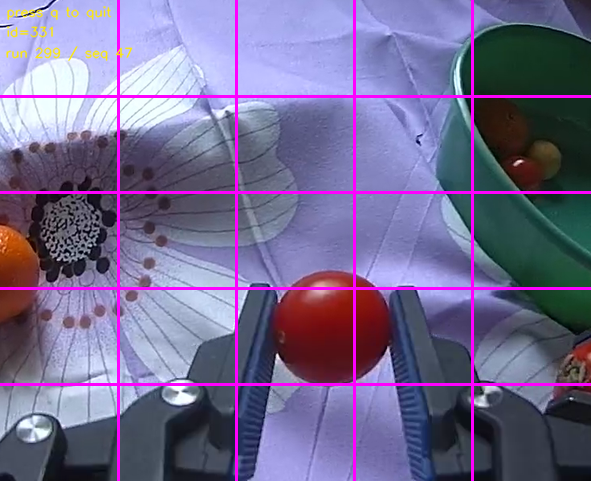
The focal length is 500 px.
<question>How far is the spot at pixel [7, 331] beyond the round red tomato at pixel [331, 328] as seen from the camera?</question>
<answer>Just about 93 mm.</answer>
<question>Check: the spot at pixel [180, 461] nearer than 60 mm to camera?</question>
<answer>no</answer>
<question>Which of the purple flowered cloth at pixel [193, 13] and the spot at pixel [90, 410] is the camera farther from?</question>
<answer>Probably the purple flowered cloth at pixel [193, 13].</answer>
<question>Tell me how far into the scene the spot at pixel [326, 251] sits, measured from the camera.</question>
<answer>I'd estimate 246 mm.</answer>
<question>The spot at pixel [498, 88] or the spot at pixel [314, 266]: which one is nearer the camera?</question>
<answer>the spot at pixel [314, 266]</answer>
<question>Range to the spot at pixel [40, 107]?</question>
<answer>It's about 240 mm away.</answer>
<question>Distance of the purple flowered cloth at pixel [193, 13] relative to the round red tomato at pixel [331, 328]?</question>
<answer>308 mm</answer>
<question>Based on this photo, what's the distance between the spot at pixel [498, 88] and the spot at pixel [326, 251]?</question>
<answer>It comes to 165 mm.</answer>
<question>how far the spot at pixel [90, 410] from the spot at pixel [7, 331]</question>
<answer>~56 mm</answer>
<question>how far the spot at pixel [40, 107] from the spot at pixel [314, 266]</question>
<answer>Roughly 173 mm in a straight line.</answer>
